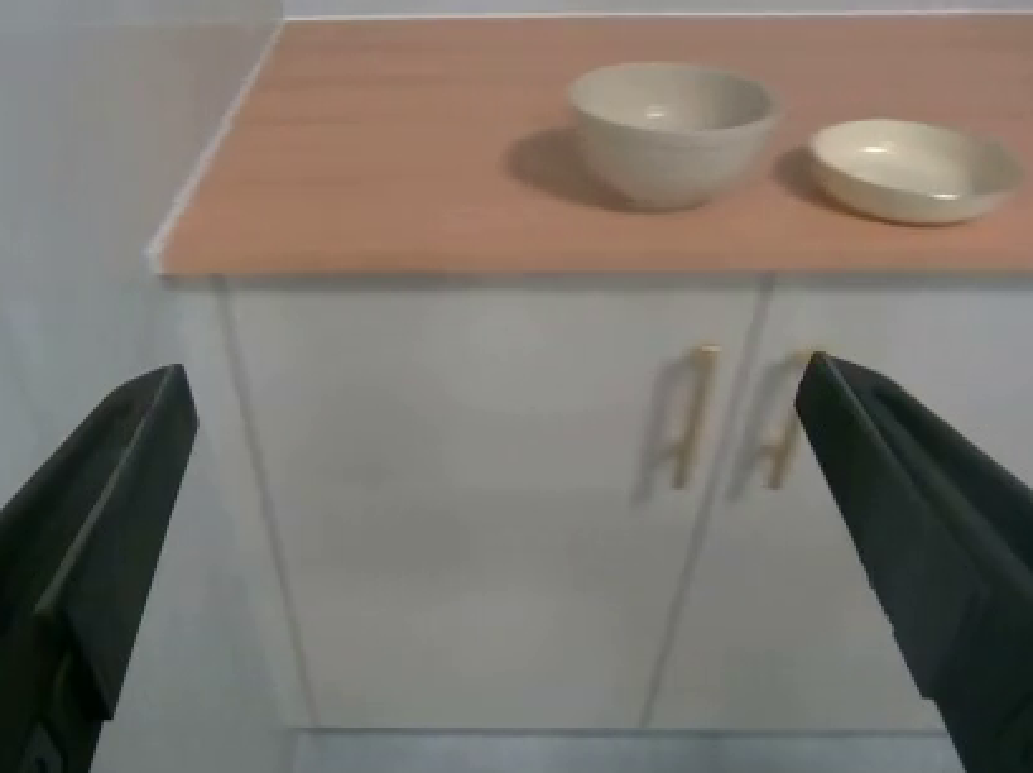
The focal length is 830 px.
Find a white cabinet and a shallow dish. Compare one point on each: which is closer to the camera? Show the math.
White cabinet: at (493, 488), depth ≈ 71.5 cm
Shallow dish: at (910, 167), depth ≈ 64.2 cm
Compare the depths: 64.2 < 71.5
Closer: shallow dish
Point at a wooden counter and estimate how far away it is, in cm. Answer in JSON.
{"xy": [390, 135], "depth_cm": 70.1}
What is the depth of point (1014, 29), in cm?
95.1
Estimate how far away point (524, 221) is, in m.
0.568
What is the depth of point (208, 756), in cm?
68.6
